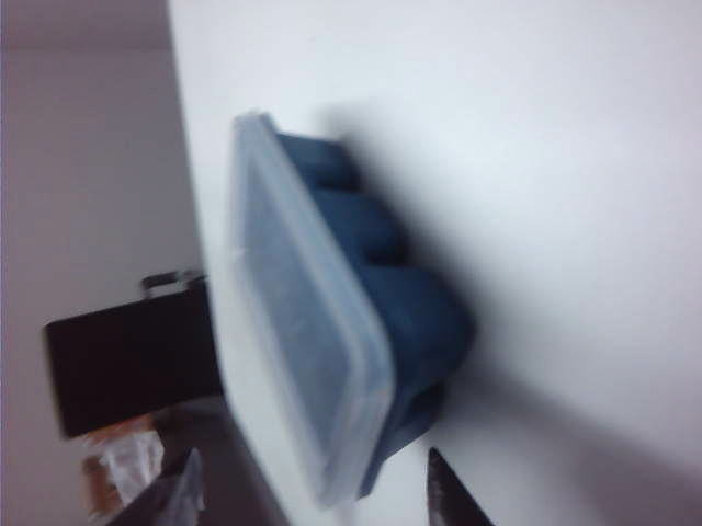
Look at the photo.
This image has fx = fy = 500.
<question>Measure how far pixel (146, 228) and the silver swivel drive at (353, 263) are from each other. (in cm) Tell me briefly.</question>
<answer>I can't see the silver swivel drive here.</answer>
<question>Tell me the distance from the camera to pixel (285, 215). (in cm) Use a full sentence.</question>
<answer>The estimated depth of pixel (285, 215) from the camera is 15.0 centimetres.</answer>
<question>What's the range from the camera to pixel (416, 352) in cm? Use a full sentence.</question>
<answer>Seen from the camera, pixel (416, 352) lies at a depth of 11.9 centimetres.</answer>
<question>Find the lid and give the pixel.</question>
<answer>(297, 329)</answer>
